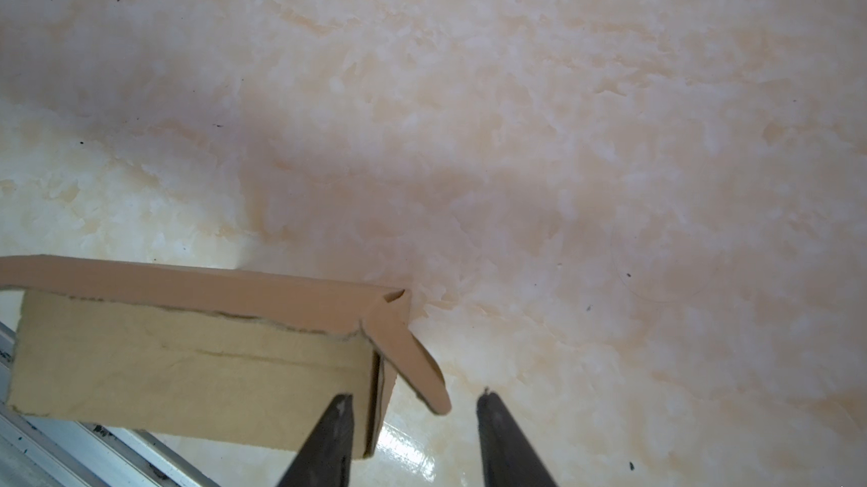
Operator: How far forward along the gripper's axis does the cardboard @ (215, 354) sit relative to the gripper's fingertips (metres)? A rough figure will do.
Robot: 0.03 m.
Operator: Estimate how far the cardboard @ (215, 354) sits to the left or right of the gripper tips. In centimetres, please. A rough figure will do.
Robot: 8 cm left or so.
